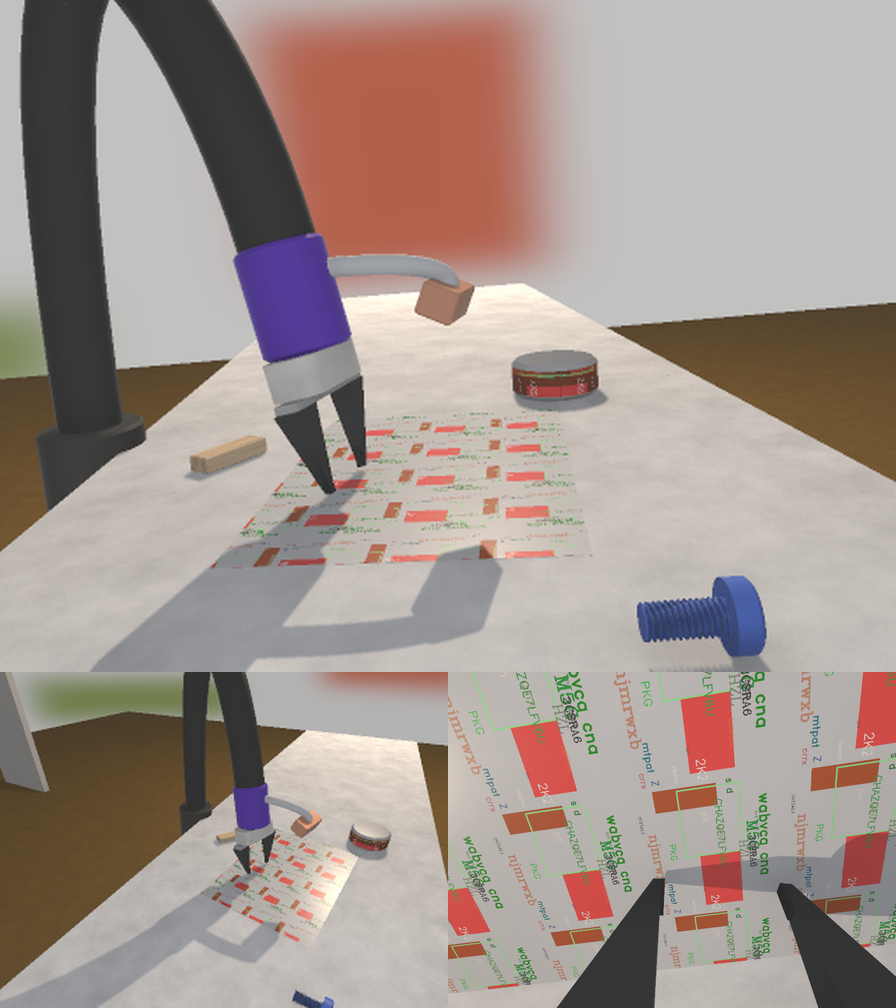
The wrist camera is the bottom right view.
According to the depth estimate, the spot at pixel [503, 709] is 103 millimetres from the camera.
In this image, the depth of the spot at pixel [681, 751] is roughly 109 millimetres.
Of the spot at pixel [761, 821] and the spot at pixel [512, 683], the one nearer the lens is the spot at pixel [512, 683].
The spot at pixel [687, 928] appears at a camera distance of 143 millimetres.
